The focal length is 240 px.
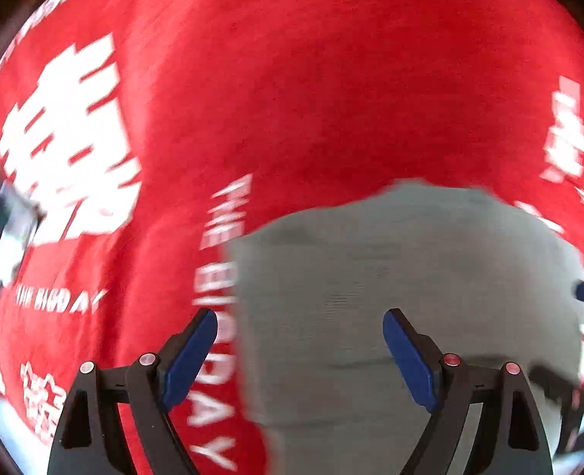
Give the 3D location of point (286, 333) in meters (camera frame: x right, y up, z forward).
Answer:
(-0.005, -0.077, 0.180)

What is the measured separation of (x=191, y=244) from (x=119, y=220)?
0.170 m

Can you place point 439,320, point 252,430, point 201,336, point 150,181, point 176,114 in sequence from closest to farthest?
point 201,336 < point 252,430 < point 439,320 < point 176,114 < point 150,181

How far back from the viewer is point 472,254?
0.667 feet

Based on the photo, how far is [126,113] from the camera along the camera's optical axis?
0.226 meters

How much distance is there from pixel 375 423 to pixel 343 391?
4.0cm

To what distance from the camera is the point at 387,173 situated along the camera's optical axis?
266mm

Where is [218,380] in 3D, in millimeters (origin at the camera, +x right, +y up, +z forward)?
(-62, -118, 165)

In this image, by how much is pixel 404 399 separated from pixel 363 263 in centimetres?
12.7

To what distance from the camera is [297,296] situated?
0.645 ft

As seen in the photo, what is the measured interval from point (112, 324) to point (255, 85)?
0.324 m

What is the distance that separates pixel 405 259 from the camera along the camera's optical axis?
207mm

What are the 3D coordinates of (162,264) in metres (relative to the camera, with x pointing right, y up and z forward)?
(-0.151, -0.030, 0.247)

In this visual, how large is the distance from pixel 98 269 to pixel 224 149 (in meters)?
0.243

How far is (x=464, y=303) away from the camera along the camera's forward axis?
0.177 meters

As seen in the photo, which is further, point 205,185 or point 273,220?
point 205,185

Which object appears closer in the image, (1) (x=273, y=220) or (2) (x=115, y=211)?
(1) (x=273, y=220)

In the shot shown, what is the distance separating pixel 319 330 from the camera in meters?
0.179

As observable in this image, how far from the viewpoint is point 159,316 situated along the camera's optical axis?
210 millimetres

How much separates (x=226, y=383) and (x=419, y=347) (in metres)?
0.156

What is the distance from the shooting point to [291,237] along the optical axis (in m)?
0.228

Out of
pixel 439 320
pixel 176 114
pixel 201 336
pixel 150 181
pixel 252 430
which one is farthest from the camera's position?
pixel 150 181
